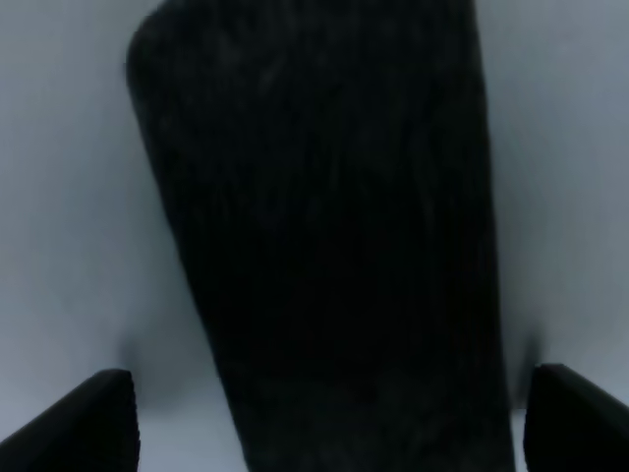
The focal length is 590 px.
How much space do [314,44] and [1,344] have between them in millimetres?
98

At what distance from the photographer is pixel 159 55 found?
105 mm

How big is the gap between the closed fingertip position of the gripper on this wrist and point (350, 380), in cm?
0.5

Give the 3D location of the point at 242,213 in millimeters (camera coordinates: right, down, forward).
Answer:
(-15, -5, 115)

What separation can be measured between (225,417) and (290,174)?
6.4cm

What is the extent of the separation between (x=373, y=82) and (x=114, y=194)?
0.184ft

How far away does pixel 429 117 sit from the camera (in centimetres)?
10.9

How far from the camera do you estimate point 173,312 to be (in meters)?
0.13

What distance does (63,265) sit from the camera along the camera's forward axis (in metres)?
0.13

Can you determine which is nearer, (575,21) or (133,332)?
(575,21)

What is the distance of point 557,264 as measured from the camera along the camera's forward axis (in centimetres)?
12.5

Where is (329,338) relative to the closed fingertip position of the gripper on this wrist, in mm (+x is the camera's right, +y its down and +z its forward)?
(-1, -10, 0)

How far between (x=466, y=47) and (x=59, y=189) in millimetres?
83

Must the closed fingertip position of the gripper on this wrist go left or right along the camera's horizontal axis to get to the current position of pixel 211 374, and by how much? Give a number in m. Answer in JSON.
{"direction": "left", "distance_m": 0.028}

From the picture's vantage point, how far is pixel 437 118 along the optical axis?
0.11 meters

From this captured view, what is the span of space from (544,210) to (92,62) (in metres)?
0.09

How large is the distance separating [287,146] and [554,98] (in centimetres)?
5.1

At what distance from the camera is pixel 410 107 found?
0.355 ft

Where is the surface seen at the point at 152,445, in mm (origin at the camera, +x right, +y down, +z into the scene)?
(-40, 50, 145)

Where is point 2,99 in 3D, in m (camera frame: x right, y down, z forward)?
(-0.060, -0.026, 0.113)

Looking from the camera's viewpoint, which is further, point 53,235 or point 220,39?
point 53,235

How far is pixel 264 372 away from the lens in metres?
0.13

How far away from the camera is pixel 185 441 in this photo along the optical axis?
0.476 ft

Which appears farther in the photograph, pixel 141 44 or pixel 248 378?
pixel 248 378
